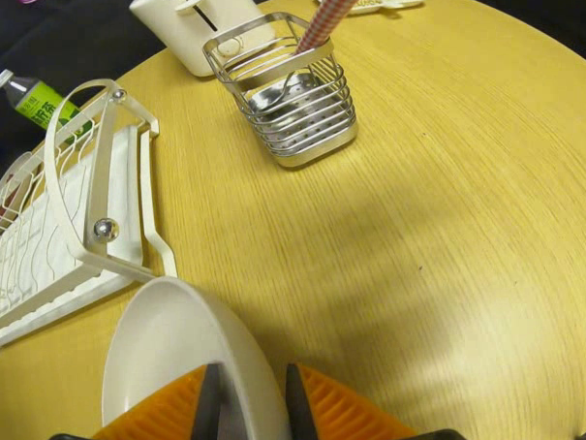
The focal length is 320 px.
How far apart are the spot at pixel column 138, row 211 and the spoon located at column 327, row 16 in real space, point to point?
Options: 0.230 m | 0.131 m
0.230 m
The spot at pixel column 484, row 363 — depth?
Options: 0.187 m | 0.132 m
0.132 m
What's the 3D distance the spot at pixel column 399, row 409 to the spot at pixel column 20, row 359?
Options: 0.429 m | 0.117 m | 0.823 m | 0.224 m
0.429 m
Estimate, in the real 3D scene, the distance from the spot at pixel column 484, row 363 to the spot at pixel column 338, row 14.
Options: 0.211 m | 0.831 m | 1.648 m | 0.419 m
0.211 m
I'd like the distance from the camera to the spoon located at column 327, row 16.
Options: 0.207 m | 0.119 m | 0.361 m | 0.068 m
0.119 m
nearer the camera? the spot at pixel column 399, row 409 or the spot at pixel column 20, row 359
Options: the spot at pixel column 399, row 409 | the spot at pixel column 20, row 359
the spot at pixel column 399, row 409
